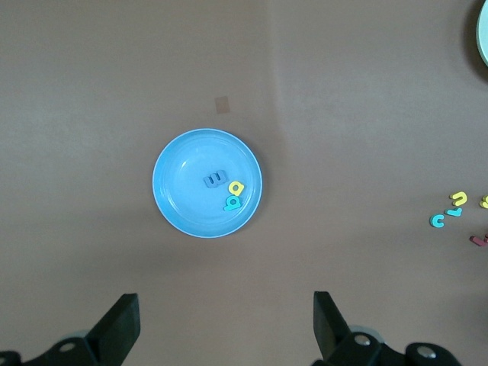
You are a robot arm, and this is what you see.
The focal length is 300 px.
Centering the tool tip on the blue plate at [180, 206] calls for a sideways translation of 11 centimeters to the left.
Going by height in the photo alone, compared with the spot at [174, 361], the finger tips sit higher.
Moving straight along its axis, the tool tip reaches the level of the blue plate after 39 centimeters.
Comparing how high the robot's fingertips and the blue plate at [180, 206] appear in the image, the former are lower.
